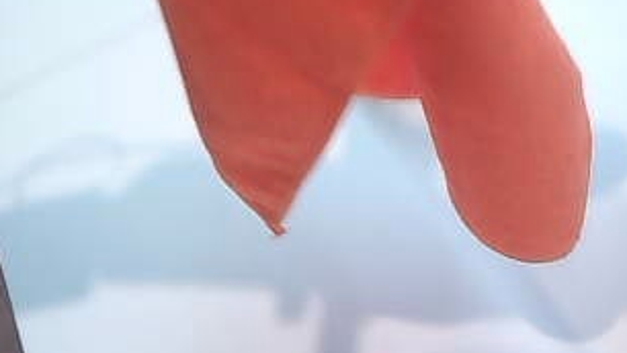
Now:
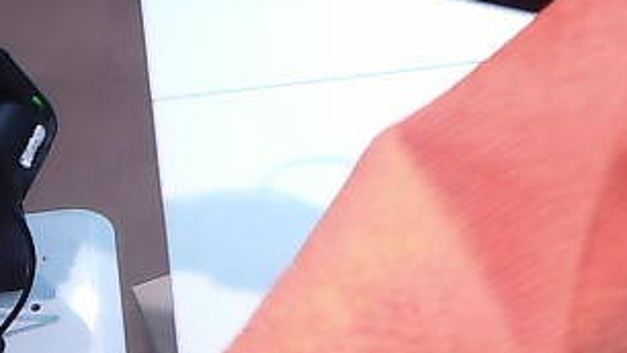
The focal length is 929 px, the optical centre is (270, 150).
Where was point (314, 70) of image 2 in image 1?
[122, 18]
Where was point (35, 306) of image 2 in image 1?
out of view
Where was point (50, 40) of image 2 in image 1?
out of view
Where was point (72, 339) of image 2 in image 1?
out of view
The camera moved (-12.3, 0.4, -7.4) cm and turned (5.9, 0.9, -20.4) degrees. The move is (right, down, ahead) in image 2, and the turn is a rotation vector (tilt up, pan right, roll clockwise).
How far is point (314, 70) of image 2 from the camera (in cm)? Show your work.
In image 1: (122, 18)
Lens distortion: small
Corrected for the turn = (122, 18) rotated by (-5.9, -0.9, 20.4) degrees = (147, 67)
Parallax in x = 147 − 314 = -167 px
Pixels from centre = 147 − 270 = -123 px
Depth = (focal length × move right − pixels from centre × move ahead) ÷ parallax = (929 × (-12.3) − (-123) × (-7.4)) ÷ (-167) = (-11426.7 − 910.2) ÷ (-167) = -12336.9 ÷ (-167) = 73.9 cm
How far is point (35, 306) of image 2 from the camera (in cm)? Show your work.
In image 1: out of view, so can't triangulate
Estimated depth ≈ 57.8 cm
